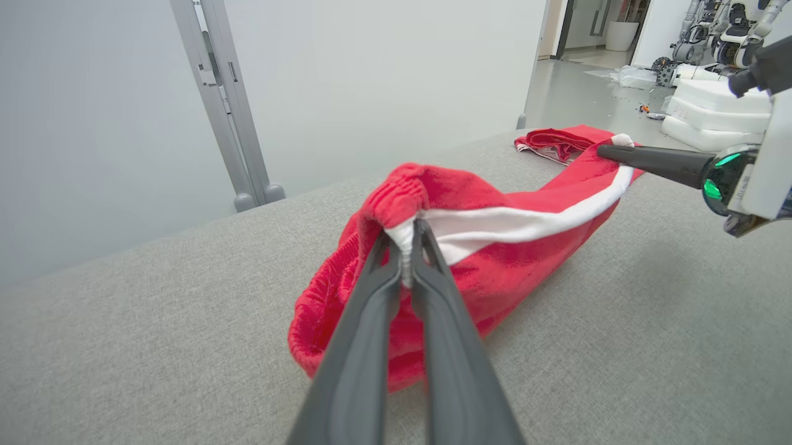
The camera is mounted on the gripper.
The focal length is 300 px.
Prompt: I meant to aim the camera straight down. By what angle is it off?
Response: 54°

